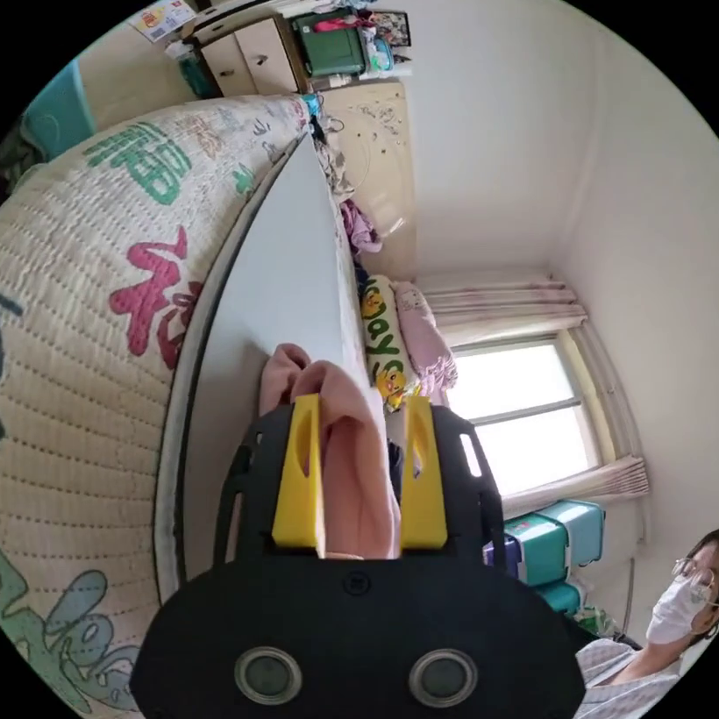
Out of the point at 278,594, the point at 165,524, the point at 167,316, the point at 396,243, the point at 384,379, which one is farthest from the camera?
the point at 396,243

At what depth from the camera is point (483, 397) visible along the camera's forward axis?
220.1cm

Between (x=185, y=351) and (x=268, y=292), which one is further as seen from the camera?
(x=268, y=292)

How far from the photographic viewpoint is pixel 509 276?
249.4cm

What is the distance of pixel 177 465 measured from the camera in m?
0.110

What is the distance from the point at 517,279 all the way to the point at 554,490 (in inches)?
88.82

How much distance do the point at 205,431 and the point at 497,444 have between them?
2.380 meters

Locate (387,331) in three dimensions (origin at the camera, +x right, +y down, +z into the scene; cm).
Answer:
(18.3, -18.6, 163.5)

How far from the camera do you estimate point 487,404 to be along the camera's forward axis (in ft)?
7.079

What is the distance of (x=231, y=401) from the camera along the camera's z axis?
0.168 metres

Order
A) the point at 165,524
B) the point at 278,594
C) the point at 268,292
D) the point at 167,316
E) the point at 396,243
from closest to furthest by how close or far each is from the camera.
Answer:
1. the point at 278,594
2. the point at 165,524
3. the point at 167,316
4. the point at 268,292
5. the point at 396,243

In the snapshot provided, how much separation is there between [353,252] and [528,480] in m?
2.470

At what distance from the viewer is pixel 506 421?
203.9 centimetres

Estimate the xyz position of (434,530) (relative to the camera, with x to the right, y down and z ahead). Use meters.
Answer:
(0.021, 0.048, 0.057)

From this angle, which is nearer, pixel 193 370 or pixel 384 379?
pixel 193 370

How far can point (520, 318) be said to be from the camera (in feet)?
7.091

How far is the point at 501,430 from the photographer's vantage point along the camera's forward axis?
2.007 metres

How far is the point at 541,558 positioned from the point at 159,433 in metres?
1.715

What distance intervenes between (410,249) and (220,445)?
100.46 inches

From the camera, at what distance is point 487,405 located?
215.5 cm

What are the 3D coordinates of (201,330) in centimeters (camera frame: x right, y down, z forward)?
(-11.7, -2.5, 16.2)

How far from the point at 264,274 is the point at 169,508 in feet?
0.816

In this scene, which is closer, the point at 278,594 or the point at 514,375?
the point at 278,594
